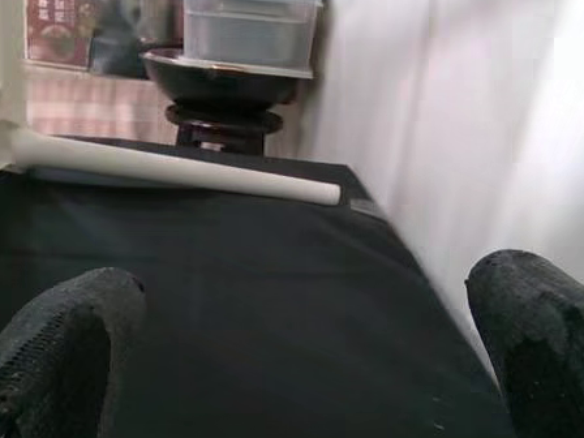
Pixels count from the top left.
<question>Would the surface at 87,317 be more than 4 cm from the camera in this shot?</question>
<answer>Yes</answer>
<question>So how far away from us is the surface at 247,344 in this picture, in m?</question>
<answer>~0.357 m</answer>
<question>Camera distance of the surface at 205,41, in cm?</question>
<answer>~110.5 cm</answer>
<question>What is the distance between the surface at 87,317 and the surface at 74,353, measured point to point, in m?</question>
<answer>~0.006 m</answer>
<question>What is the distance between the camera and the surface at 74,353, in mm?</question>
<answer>~70 mm</answer>
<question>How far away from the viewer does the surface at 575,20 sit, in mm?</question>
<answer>~330 mm</answer>
